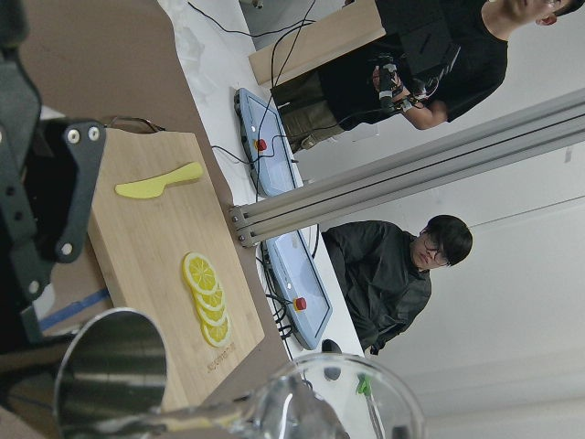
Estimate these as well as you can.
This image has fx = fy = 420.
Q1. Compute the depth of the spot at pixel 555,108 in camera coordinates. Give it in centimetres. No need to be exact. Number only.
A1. 52

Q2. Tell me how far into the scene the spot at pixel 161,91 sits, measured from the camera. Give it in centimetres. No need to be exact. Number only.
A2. 62

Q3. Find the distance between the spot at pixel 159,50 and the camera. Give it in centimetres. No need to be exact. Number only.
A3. 65

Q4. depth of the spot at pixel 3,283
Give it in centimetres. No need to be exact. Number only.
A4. 15

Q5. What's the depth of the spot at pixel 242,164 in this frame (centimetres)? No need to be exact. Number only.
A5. 102

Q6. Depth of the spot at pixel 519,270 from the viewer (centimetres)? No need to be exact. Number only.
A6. 238

